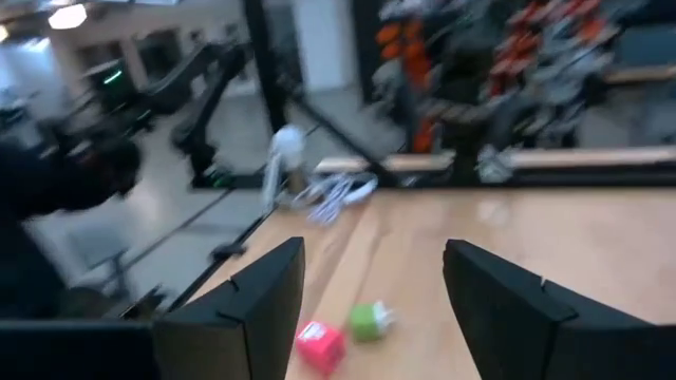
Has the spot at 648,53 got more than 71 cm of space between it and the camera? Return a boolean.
True
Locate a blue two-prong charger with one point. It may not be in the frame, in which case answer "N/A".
N/A
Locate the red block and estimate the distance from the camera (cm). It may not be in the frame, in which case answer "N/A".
320,346, 32 cm
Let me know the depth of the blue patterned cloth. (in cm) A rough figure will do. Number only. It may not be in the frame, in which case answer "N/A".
N/A
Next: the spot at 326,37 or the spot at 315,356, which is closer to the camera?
spot at 315,356
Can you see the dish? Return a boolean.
False
